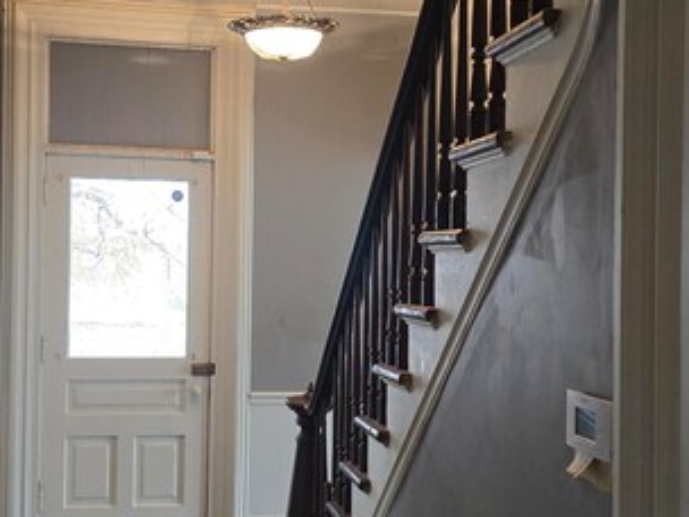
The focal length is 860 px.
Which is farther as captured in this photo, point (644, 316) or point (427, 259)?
point (427, 259)

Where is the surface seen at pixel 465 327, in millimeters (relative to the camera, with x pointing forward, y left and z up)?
(1736, -234, -136)

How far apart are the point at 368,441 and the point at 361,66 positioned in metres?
2.20

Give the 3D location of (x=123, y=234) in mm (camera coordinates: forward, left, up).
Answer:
(3898, 1027, 110)

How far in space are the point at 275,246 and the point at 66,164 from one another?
103 cm

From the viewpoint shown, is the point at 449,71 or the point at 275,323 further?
the point at 275,323

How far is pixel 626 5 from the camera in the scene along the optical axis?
3.69ft

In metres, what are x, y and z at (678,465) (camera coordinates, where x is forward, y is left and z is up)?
(1.11, -0.40, -0.25)

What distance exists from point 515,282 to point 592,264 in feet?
0.90

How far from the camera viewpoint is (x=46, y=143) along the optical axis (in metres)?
3.75

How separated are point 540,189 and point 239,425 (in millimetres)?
2823

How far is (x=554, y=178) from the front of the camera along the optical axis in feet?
4.59

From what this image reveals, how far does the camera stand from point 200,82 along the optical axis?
394cm

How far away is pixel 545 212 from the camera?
1.43 metres

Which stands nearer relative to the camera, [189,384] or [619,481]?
[619,481]

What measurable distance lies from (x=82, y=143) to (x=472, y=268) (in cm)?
259

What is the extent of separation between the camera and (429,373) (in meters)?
1.92

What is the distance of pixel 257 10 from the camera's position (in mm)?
3907

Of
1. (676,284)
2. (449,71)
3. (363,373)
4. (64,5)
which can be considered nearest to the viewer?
(676,284)

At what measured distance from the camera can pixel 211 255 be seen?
13.0 feet

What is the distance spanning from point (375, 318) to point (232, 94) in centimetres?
188

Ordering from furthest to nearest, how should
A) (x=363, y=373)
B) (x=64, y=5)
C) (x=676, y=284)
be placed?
(x=64, y=5) → (x=363, y=373) → (x=676, y=284)

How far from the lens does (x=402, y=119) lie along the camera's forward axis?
218 cm
